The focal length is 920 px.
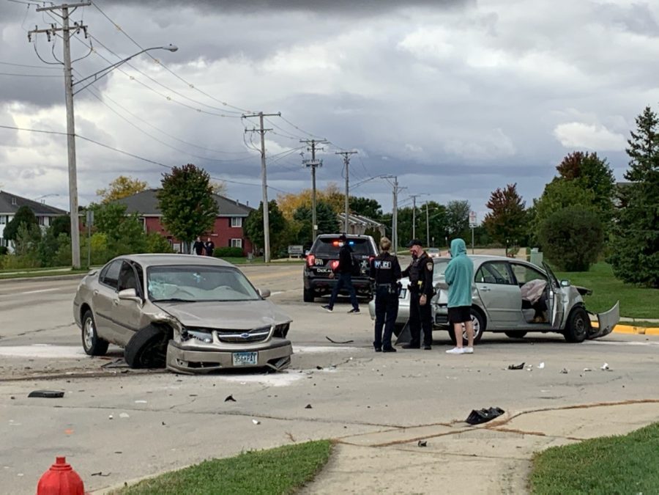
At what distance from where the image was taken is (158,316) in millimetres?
11492

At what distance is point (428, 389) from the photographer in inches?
408

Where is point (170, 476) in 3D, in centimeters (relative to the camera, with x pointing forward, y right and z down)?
(626, -108, 156)

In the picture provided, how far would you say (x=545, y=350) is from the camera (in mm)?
14641

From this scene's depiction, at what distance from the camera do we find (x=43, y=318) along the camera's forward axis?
20.5m

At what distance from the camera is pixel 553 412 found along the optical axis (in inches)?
344

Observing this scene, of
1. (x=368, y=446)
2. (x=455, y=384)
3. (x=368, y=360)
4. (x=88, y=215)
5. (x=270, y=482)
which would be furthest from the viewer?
(x=88, y=215)

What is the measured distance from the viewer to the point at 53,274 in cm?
4031

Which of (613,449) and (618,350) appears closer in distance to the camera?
(613,449)

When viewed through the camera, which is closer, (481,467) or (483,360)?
(481,467)

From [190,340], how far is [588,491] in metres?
6.38

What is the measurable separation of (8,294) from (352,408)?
2165 centimetres

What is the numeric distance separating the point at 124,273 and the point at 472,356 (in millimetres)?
5262

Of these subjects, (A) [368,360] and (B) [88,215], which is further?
(B) [88,215]

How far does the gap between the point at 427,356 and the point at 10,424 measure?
6852 mm

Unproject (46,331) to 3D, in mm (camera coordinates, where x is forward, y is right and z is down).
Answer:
(17844, -5502, 1637)

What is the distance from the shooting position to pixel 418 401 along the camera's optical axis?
9.60 meters

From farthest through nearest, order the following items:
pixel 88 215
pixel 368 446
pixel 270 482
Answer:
pixel 88 215, pixel 368 446, pixel 270 482

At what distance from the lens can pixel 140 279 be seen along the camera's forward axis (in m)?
12.6

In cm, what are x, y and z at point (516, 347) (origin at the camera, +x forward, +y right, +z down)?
(1514, 309, 165)

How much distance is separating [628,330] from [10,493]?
49.5 feet

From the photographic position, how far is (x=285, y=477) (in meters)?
6.14

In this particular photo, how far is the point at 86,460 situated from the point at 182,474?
120 centimetres
